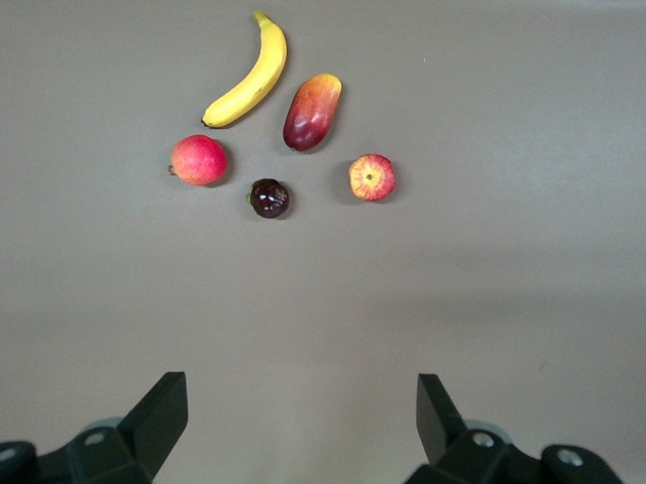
- Depth estimate for point (90, 295), please.
- ~66.4 cm
- Depth estimate for point (79, 26), please.
- ~61.5 cm
- Depth estimate for point (507, 245), please.
- ~62.2 cm
- Depth estimate for point (360, 209), please.
- ~62.8 cm
